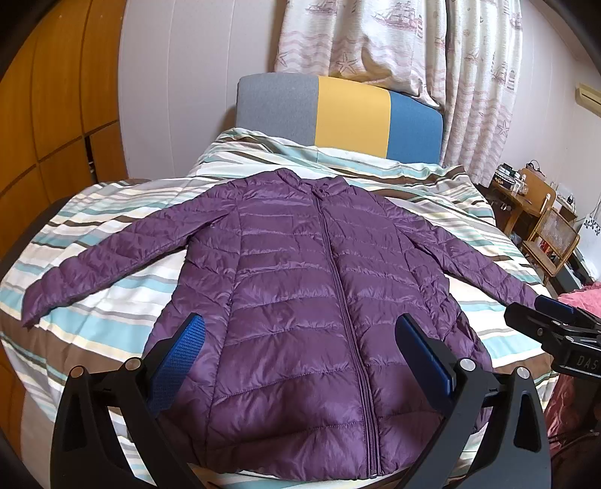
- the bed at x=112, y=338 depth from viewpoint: 21.4cm
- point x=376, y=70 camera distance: 89.2cm
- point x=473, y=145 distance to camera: 110.6cm
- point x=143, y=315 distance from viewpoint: 25.2cm
